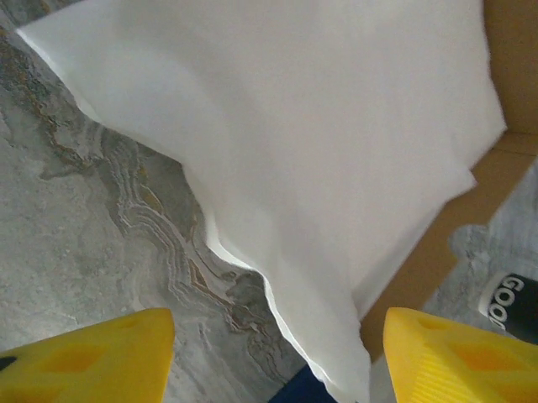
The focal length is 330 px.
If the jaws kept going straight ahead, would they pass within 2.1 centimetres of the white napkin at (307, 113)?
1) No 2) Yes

1) No

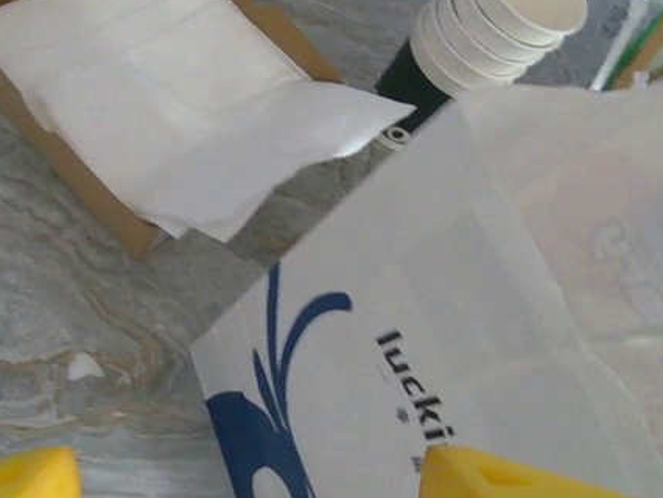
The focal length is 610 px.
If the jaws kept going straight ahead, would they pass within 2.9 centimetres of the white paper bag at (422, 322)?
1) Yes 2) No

2) No

